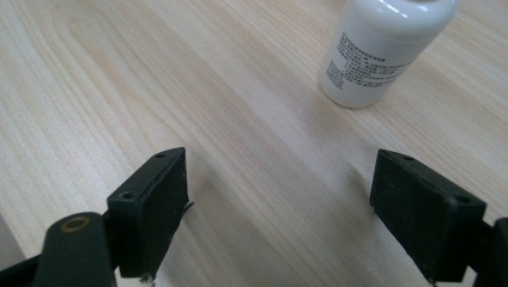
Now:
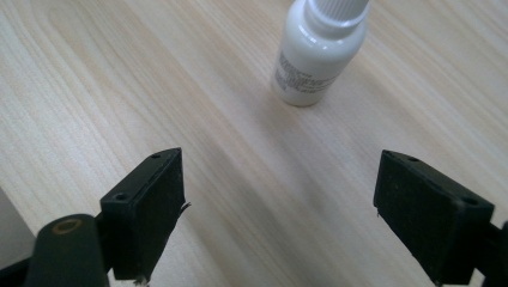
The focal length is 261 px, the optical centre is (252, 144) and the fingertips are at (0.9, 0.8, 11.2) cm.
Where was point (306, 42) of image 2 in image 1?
[382, 10]
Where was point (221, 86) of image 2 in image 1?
[259, 90]
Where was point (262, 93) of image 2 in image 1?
[309, 96]
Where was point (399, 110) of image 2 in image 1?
[476, 108]
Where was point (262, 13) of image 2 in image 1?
[301, 11]
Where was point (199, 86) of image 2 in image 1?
[234, 91]
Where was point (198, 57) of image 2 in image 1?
[231, 60]
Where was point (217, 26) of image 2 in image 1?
[251, 27]
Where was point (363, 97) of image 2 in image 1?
[429, 95]
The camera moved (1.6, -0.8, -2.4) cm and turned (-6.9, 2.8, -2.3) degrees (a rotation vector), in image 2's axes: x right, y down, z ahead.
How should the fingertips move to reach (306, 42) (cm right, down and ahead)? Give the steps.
In image 1: (382, 10)
Lens distortion: small
Without the rotation = (382, 10) rotated by (6.9, -2.8, 2.3) degrees = (381, -23)
Disparity in x = 381 - 306 = 75 px
Pixels from centre = 381 - 252 = 129 px
Depth = (focal length * move right - pixels from centre * move ahead) / disparity = (261 * 1.6 - 129 * (-2.4)) / 75 = (417.6 - (-309.6)) / 75 = 727.2 / 75 = 9.7 cm
Right of the camera = (x - centre x) * depth / focal length = (306 - 252) * 9.7 / 261 = 2.0 cm
Down from the camera = (y - centre y) * depth / focal length = (42 - 144) * 9.7 / 261 = -3.8 cm
From the fingertips = (right, down, depth) - fingertips = (2.0, -3.8, 9.7) - (0.9, 0.8, 11.2) = (1.1, -4.6, -1.5) cm
Between the fingers? no
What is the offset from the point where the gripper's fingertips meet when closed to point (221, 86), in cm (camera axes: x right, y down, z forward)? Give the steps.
In image 1: (259, 90)
Lens distortion: small
Without the rotation = (259, 90) rotated by (6.9, -2.8, 2.3) degrees = (249, 56)
Disparity in y = 56 - 86 = -30 px
Pixels from centre = 56 - 144 = -88 px
Depth = (focal length * move down - pixels from centre * move ahead) / disparity = (261 * (-0.8) - (-88) * (-2.4)) / (-30) = (-208.8 - 211.2) / (-30) = -420 / (-30) = 14.0 cm
Right of the camera = (x - centre x) * depth / focal length = (221 - 252) * 14.0 / 261 = -1.7 cm
Down from the camera = (y - centre y) * depth / focal length = (86 - 144) * 14.0 / 261 = -3.1 cm
From the fingertips = (right, down, depth) - fingertips = (-1.7, -3.1, 14.0) - (0.9, 0.8, 11.2) = (-2.6, -3.9, 2.8) cm
Between the fingers? no
